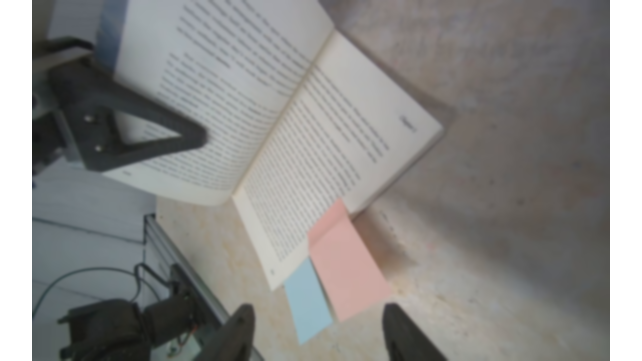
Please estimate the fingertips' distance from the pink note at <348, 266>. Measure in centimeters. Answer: 6 centimetres.
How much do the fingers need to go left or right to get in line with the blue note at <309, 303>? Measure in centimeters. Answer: Left by 1 centimetre.
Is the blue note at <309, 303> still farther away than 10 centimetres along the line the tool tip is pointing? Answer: No.
